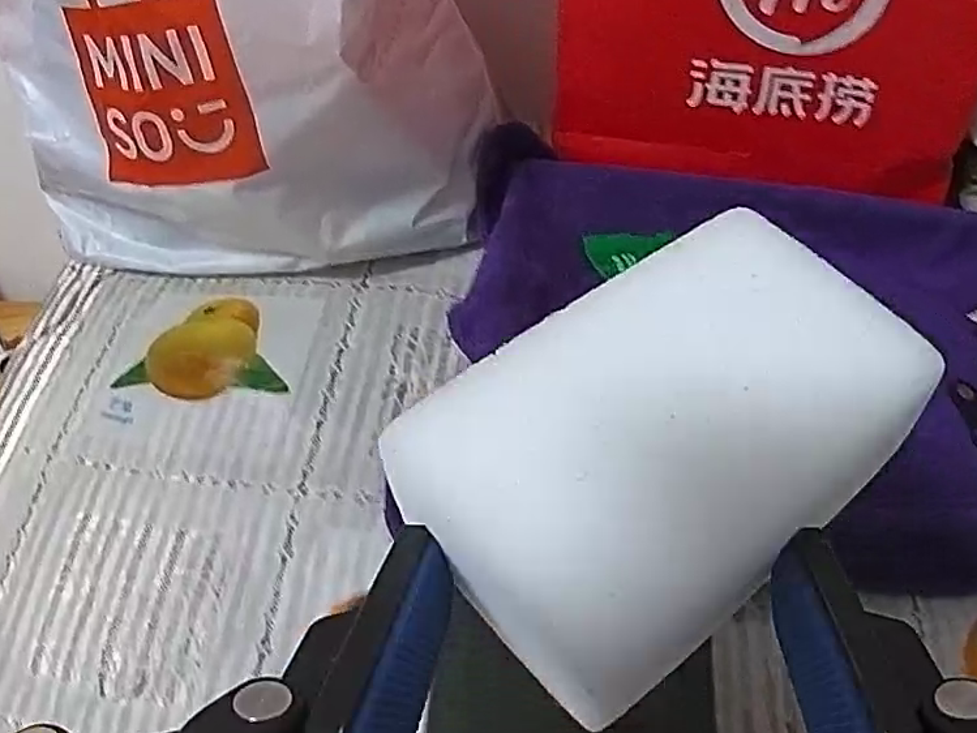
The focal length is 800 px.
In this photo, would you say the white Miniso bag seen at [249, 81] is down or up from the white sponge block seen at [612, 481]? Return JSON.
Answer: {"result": "up"}
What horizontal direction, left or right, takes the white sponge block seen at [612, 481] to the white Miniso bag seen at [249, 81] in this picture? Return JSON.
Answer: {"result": "left"}
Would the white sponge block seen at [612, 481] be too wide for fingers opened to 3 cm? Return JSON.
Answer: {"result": true}
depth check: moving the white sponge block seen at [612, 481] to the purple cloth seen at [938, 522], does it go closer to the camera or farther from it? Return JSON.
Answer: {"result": "farther"}
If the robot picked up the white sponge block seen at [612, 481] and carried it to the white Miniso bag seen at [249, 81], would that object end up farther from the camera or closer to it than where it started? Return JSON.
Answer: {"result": "farther"}
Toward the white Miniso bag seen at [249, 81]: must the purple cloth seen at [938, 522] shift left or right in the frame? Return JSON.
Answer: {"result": "left"}
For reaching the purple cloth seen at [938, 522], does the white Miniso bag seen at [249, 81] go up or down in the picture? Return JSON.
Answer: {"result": "down"}
